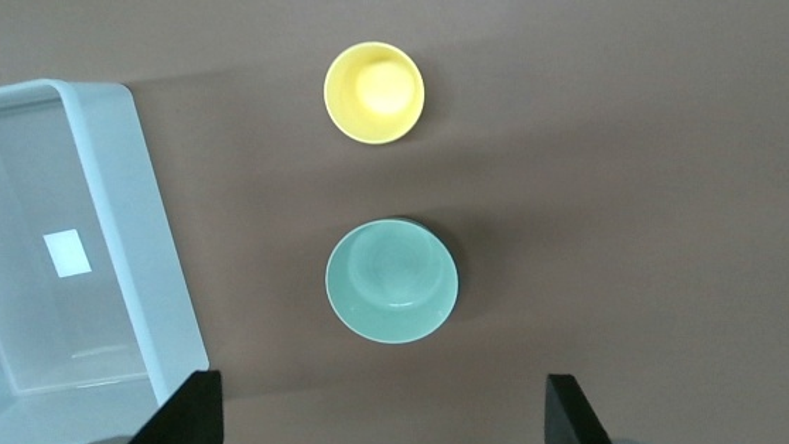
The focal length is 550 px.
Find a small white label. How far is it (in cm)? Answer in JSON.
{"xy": [67, 250], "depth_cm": 54.3}
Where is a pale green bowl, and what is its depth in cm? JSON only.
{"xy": [390, 269], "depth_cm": 53.7}
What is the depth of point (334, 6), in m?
0.484
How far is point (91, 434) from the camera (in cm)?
51.2
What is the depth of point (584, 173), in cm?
51.0
